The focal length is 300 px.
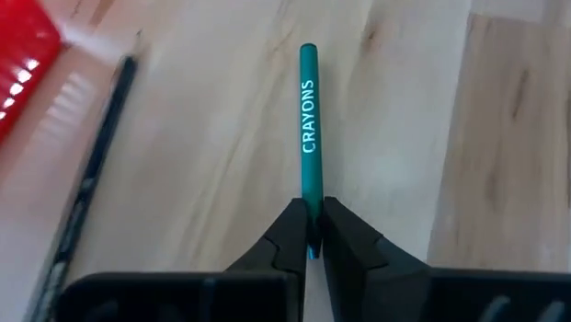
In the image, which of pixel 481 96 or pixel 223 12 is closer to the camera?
pixel 481 96

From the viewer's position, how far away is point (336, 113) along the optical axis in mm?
124

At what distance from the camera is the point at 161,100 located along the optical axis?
0.136 meters

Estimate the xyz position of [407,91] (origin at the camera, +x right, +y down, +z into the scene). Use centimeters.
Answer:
(5.1, -2.9, 12.3)

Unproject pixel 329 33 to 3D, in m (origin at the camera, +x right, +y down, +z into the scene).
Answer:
(0.020, -0.059, 0.137)

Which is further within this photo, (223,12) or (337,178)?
(223,12)

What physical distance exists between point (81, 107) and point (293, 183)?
0.107m

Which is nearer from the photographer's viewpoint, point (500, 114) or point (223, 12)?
point (500, 114)

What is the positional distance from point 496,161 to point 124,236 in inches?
5.76

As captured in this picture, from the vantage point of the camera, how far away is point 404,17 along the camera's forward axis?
0.135 metres

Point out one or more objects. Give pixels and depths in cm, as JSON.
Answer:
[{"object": "black pencil", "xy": [95, 169], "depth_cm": 12.7}, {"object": "teal crayon", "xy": [307, 124], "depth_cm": 11.0}]

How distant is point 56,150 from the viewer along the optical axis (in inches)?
5.24

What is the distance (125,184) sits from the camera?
0.408ft

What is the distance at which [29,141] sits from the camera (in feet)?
0.447

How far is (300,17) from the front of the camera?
14.2cm

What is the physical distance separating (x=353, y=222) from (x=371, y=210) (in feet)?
0.094

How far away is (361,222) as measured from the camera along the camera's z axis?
0.084 m

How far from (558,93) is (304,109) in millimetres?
101
